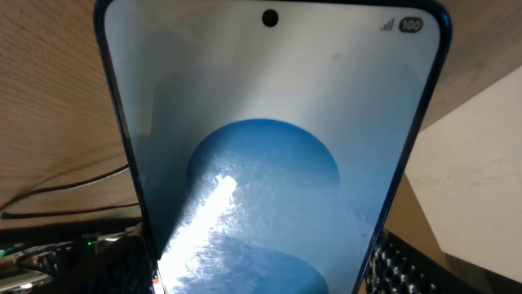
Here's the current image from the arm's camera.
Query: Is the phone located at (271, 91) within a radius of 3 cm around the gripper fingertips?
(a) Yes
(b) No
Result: (b) No
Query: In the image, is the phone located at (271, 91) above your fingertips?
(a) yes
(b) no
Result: (a) yes
